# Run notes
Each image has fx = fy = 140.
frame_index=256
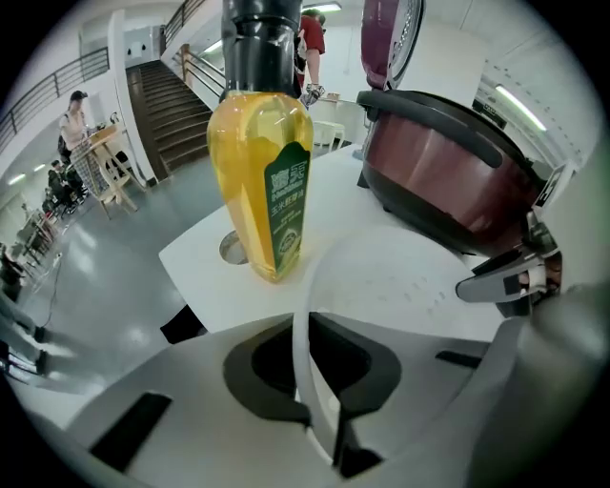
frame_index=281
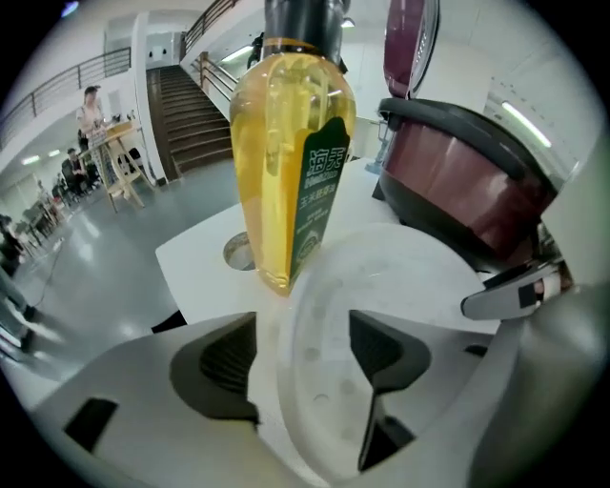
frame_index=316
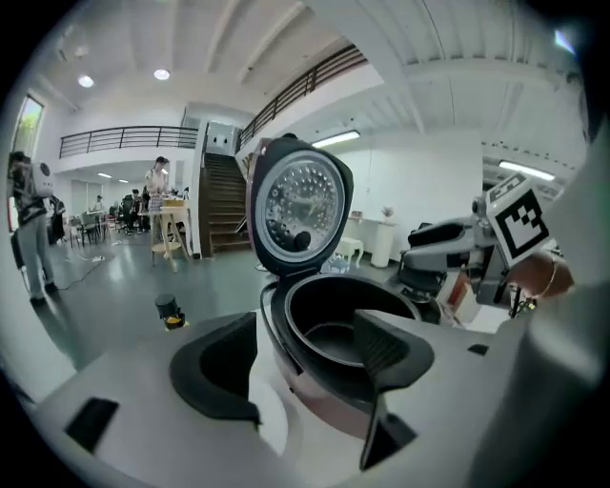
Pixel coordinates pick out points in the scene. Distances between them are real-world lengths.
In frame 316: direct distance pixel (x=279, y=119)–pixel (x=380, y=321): 3.476 meters
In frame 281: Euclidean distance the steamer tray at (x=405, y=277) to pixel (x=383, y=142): 0.439 meters
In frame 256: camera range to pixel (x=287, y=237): 0.115 meters
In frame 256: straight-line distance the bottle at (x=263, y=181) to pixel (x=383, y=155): 0.199 meters
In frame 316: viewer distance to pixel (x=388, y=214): 2.102 meters
